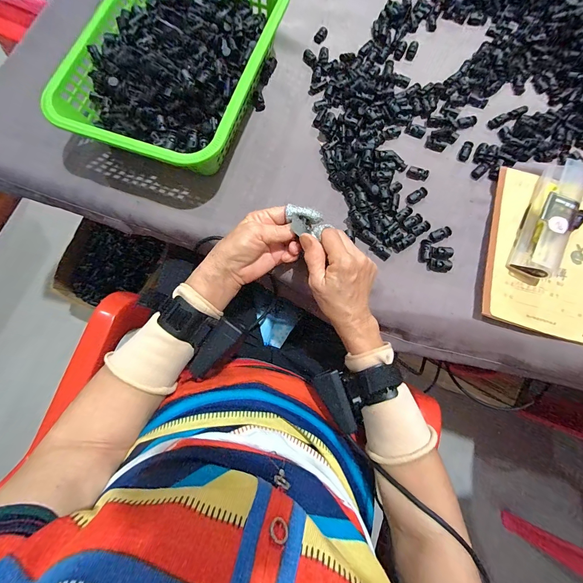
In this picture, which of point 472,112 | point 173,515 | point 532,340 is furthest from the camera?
point 472,112

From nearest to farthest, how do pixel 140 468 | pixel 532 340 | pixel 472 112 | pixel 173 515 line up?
pixel 173 515, pixel 140 468, pixel 532 340, pixel 472 112

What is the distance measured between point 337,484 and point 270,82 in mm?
518

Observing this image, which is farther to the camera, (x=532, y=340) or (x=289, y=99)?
(x=289, y=99)

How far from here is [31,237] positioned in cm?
91.4

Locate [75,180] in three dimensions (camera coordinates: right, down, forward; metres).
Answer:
(-0.289, -0.152, 0.401)

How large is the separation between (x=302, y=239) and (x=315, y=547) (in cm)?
25.8

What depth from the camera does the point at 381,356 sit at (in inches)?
12.41

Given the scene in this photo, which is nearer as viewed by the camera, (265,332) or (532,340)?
(532,340)

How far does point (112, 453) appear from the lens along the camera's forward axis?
11.75 inches

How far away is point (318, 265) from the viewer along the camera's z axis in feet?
1.065

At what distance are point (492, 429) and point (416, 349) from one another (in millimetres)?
645

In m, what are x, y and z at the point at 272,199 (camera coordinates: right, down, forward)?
(-0.025, -0.126, 0.392)

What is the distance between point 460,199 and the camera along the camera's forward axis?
0.384m

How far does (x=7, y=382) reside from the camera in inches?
36.54

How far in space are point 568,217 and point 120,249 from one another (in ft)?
2.841

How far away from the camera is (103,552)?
0.577 feet

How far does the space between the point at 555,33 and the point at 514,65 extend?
0.073 m

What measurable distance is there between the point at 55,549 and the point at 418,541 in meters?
0.280

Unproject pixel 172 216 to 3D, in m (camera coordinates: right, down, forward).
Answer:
(-0.158, -0.103, 0.397)

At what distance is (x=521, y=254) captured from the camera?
0.350 meters

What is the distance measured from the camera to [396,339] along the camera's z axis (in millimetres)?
397

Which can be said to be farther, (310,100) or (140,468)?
(310,100)
